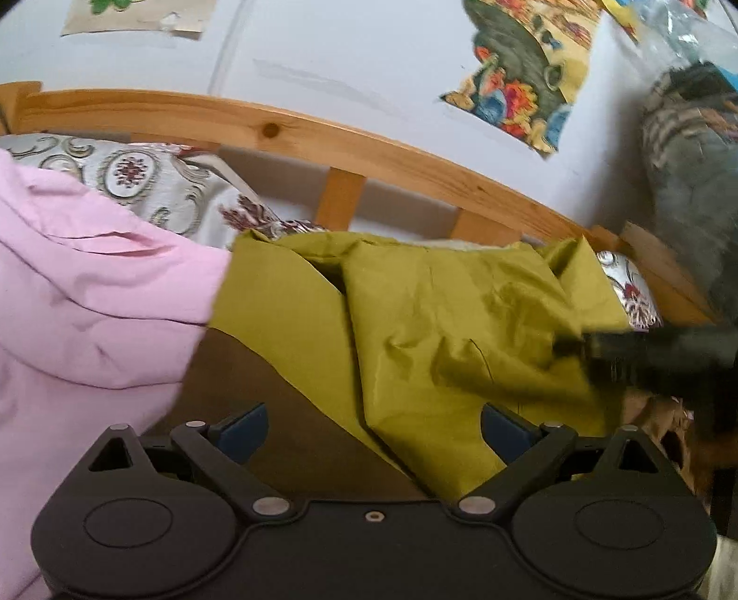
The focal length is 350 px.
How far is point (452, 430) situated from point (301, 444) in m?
0.099

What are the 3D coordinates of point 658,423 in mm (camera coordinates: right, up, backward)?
(311, -127, -261)

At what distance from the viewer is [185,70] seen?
14.00 inches

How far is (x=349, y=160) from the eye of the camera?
41.0 cm

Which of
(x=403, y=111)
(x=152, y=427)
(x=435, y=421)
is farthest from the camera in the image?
(x=403, y=111)

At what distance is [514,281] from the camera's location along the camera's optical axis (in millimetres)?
345

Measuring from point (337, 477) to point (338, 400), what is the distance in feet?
0.185

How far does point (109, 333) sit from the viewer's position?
202 millimetres

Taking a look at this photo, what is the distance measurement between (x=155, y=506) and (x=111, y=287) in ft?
0.800

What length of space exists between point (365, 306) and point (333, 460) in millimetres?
123

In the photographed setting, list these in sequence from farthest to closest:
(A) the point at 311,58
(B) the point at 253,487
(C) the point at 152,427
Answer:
(A) the point at 311,58 → (C) the point at 152,427 → (B) the point at 253,487

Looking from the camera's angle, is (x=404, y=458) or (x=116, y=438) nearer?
(x=116, y=438)

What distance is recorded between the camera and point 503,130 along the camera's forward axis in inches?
19.34

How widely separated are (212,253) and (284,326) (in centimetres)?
14.0

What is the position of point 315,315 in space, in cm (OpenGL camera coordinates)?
(-4.1, -1.2, -26.6)

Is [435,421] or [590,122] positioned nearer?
[435,421]

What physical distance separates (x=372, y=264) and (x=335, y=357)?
9.2 centimetres

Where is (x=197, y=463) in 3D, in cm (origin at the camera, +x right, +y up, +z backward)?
(-4.2, -3.9, -7.0)

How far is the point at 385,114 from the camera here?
452mm

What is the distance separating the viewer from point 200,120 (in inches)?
13.51

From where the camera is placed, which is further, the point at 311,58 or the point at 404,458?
the point at 311,58

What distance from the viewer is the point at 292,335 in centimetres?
24.5

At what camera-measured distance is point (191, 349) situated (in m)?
0.233
